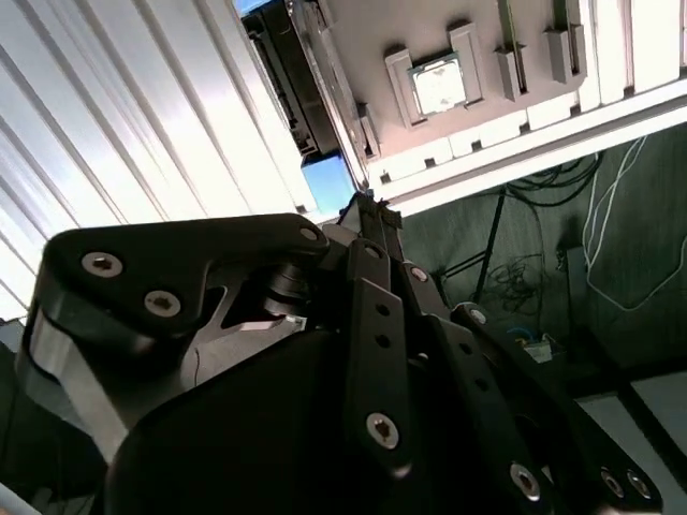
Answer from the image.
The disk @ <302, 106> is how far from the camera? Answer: 7.4 in
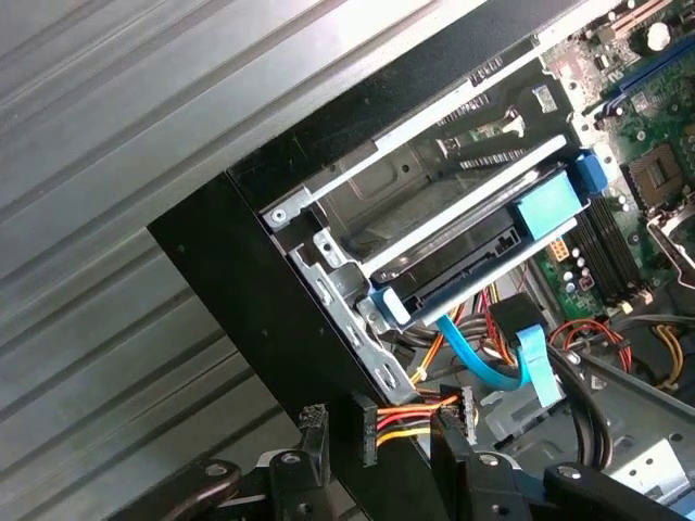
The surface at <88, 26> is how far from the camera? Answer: 11.8 in
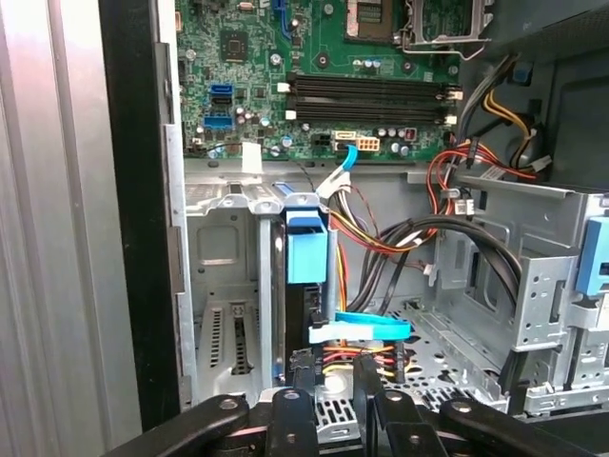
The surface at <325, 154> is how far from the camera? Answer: 13.1 in
